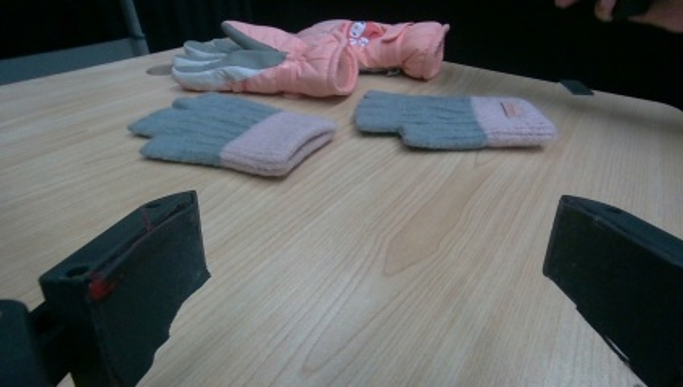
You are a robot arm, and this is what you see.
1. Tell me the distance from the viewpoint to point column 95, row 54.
Around 1.393m
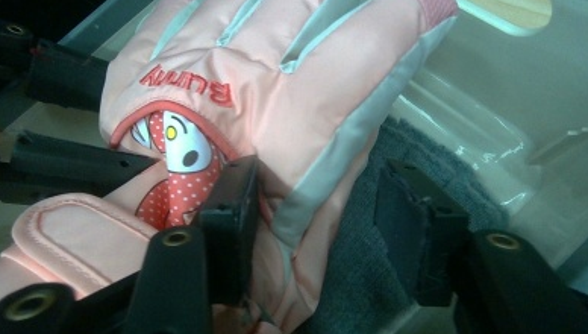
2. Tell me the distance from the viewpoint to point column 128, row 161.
Around 0.091m
